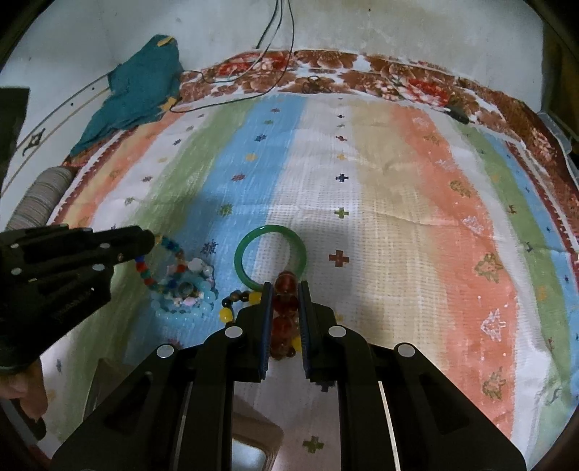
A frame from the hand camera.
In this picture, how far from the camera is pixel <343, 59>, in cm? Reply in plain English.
Pixel <343, 59> sits 56cm from the camera.
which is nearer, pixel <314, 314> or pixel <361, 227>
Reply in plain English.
Of pixel <314, 314> and pixel <361, 227>, the camera is closer to pixel <314, 314>.
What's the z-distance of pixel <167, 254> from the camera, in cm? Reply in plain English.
From where the picture was taken, pixel <167, 254> is about 24cm away.
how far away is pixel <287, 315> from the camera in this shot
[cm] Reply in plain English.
Pixel <287, 315> has a depth from the camera of 12cm.
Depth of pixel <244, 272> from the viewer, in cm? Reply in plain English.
The range from the camera to pixel <244, 272> is 22cm.
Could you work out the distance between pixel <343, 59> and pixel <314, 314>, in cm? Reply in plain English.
The direct distance between pixel <343, 59> and pixel <314, 314> works out to 81cm.
